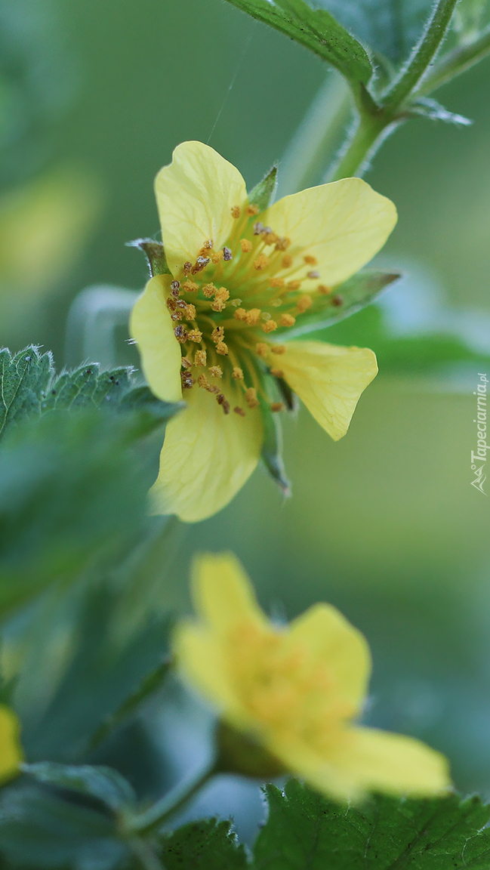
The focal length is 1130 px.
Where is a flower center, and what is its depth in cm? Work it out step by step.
Location: (242, 310)
Endpoints: (217, 402), (268, 226)
Apparent size = sqrt((268 - 217)^2 + (402 - 226)^2) = 183 px
Real size ≈ 1.1 cm
Distance = focal length * real size / apparent size = 1130 * 1.1 / 183 = 6.8 cm
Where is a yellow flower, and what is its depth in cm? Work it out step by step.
Location: (245, 316)
Endpoints: (195, 520), (277, 202)
Apparent size = sqrt((277 - 195)^2 + (520 - 202)^2) = 328 px
Real size ≈ 1.9 cm
Distance = focal length * real size / apparent size = 1130 * 1.9 / 328 = 6.5 cm
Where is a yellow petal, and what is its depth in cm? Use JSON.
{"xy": [368, 765], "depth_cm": 5.4}
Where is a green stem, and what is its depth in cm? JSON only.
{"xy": [168, 806], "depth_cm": 5.6}
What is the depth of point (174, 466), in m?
0.063
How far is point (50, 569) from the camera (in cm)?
4.3
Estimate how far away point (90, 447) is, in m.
0.045
